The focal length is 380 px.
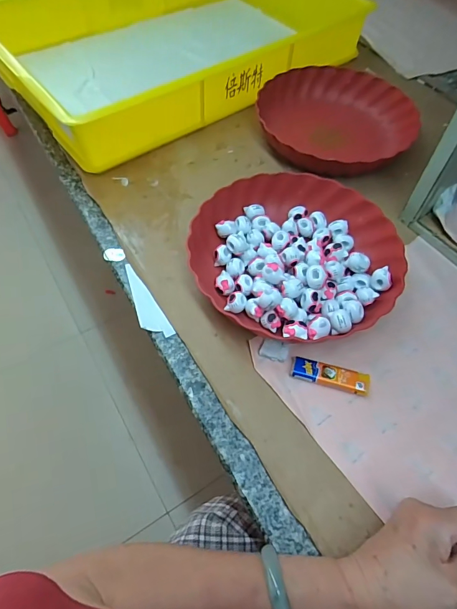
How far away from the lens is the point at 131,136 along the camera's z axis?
55.6 cm

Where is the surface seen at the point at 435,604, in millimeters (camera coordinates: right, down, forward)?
(136, 197, 250)

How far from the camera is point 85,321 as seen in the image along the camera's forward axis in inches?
50.32

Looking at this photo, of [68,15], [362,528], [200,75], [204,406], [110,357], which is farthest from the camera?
[110,357]

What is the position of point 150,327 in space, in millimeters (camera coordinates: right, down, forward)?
(-89, 27, 433)

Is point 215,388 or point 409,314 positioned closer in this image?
point 215,388

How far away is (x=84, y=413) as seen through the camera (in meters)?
1.113

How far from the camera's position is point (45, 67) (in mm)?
687

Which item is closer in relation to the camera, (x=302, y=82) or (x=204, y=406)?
(x=204, y=406)

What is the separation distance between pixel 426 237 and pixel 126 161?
0.443 metres

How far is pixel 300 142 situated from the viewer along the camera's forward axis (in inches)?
24.00

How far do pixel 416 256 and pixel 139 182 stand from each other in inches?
15.56

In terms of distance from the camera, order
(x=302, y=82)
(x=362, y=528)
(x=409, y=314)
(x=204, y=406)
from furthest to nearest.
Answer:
(x=302, y=82), (x=409, y=314), (x=204, y=406), (x=362, y=528)

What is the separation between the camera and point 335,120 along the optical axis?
64.6cm

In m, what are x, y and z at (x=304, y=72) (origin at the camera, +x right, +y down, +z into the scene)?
(0.130, -0.399, 0.655)

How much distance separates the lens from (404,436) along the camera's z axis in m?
0.370

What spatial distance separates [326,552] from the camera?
324mm

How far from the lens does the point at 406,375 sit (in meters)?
0.401

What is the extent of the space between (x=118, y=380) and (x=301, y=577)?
3.149 ft

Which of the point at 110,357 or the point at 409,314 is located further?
the point at 110,357

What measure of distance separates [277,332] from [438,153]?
0.902 ft

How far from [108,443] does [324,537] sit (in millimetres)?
878

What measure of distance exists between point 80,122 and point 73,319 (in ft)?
2.959
